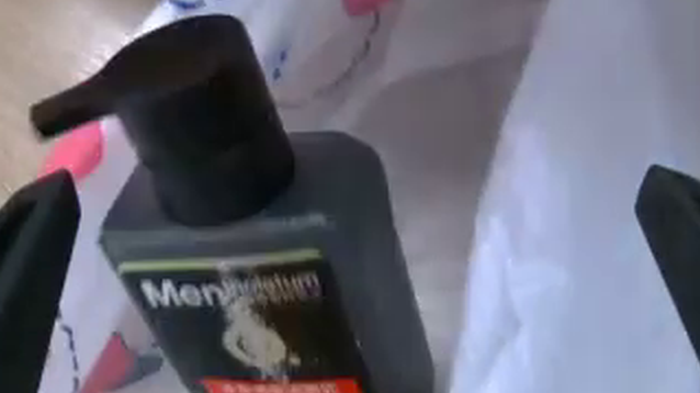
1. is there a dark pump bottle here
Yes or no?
Yes.
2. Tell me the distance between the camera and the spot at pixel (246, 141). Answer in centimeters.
Approximately 14.5 cm.
